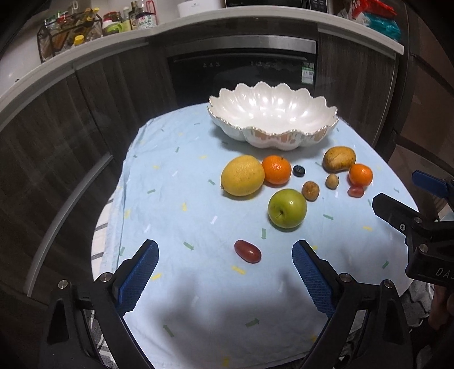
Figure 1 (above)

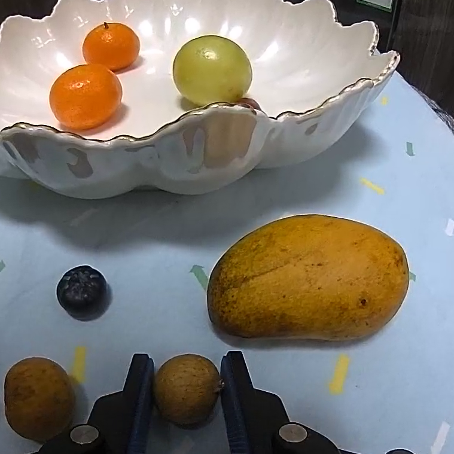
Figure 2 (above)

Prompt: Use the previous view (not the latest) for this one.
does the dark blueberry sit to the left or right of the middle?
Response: Right

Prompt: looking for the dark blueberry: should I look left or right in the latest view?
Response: Left

